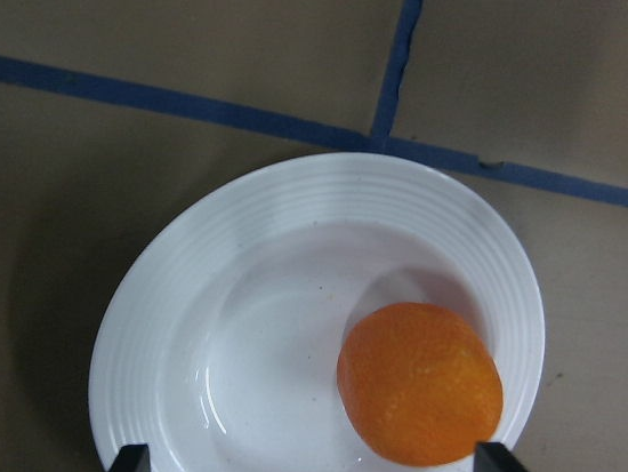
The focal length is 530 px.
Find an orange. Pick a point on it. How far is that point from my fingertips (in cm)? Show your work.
Where the fingertips would meet: at (306, 456), depth ≈ 16.0 cm
Orange: at (418, 382), depth ≈ 22.0 cm
Ahead = object depth - fingertip depth = 22.0 - 16.0 = 6.0 cm
Right of the fingertips ≈ 5.1 cm
Down from the fingertips ≈ -0.9 cm
Total distance = sqrt(ahead^2 + right^2 + down^2) = sqrt(6.0^2 + 5.1^2 + (-0.9)^2) = 7.9 cm
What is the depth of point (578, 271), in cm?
28.5
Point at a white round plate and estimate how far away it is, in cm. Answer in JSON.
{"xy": [228, 321], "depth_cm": 24.4}
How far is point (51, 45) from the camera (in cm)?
21.3
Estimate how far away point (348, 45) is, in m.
0.234
